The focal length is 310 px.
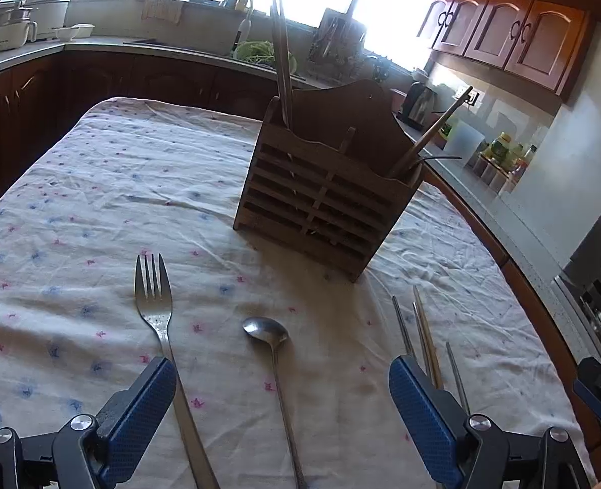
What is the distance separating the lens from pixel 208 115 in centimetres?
52.5

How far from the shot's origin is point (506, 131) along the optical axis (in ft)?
3.849

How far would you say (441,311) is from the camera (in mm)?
346

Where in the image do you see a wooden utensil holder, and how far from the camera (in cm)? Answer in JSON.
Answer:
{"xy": [325, 196], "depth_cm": 28.1}

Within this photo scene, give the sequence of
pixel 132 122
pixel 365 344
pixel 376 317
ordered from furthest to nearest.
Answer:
pixel 132 122 > pixel 376 317 > pixel 365 344

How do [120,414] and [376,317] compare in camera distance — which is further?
[376,317]

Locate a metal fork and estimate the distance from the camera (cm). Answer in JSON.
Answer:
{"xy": [188, 426], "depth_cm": 15.0}

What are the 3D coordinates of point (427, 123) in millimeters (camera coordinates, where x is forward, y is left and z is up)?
(1363, -626, 599)

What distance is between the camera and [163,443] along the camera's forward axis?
13.6 centimetres

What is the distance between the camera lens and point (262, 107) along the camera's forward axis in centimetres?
120.8

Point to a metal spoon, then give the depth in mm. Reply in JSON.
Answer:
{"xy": [285, 419], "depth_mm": 178}

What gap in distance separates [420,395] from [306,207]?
222 millimetres

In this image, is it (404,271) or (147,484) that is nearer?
(147,484)

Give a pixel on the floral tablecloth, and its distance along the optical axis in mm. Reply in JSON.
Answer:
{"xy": [67, 227], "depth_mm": 225}

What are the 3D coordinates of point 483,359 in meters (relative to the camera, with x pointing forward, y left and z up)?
(0.306, -0.220, -0.129)

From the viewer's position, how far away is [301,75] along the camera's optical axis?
52.94 inches

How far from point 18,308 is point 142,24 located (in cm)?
180.0

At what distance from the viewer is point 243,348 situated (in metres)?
0.210

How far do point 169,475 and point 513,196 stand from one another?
1.177m

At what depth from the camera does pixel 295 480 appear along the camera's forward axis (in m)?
0.147

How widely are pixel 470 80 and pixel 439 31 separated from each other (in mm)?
341
